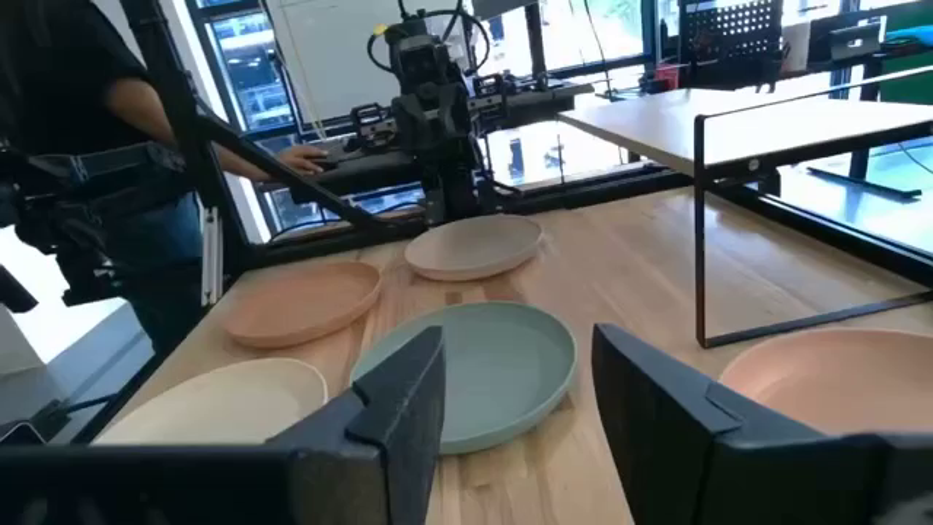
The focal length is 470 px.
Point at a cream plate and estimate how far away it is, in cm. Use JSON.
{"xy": [231, 407], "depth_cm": 41.0}
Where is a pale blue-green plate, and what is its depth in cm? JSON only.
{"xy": [510, 349], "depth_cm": 41.7}
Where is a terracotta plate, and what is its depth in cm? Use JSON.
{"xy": [299, 305], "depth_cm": 58.6}
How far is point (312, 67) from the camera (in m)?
2.615
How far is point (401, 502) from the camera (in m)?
0.066
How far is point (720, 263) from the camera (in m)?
0.497
